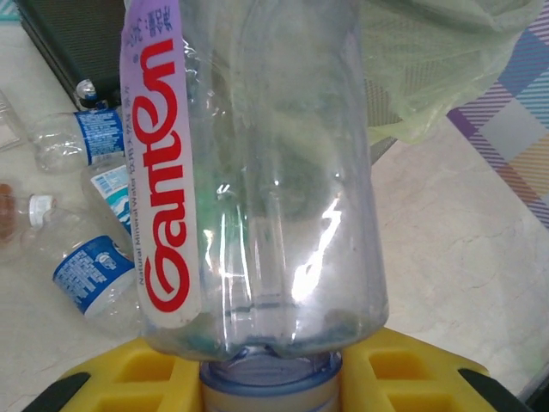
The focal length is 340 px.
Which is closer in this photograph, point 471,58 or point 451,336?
point 471,58

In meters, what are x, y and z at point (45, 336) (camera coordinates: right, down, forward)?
(-0.197, 0.112, 0.284)

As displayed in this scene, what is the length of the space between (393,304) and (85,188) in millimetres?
371

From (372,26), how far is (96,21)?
383 mm

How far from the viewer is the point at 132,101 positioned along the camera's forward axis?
0.199 ft

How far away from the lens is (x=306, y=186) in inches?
2.40

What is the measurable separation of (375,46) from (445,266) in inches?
14.50

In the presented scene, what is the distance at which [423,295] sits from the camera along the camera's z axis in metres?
0.427

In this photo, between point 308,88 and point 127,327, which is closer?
point 308,88

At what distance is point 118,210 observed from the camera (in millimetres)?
308

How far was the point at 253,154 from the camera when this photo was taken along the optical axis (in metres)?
0.060

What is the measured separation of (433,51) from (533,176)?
601 mm

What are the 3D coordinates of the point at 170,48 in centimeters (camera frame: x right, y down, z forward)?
(-1.8, -2.7, 5.8)

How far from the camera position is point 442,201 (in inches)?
21.00

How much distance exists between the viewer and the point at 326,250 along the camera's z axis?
0.199 feet

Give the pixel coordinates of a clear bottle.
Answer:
(274, 172)

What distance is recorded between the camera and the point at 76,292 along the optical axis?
26.7 cm

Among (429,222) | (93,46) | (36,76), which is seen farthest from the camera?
(429,222)
